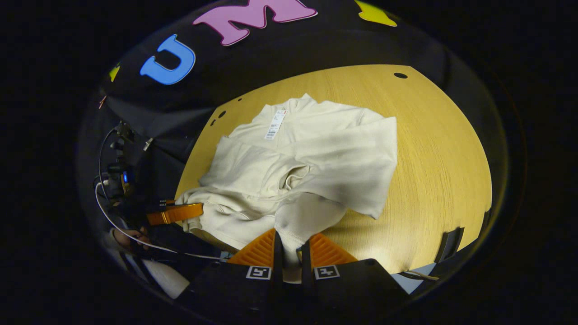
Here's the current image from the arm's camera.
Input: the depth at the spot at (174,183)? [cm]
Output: 73.1
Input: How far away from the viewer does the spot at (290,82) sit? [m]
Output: 0.538
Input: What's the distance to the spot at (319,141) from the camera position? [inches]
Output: 12.4
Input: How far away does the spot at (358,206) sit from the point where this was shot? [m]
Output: 0.200
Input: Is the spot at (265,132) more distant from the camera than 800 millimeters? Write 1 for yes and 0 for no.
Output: 0
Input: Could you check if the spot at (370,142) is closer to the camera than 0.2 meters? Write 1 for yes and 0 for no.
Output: 0
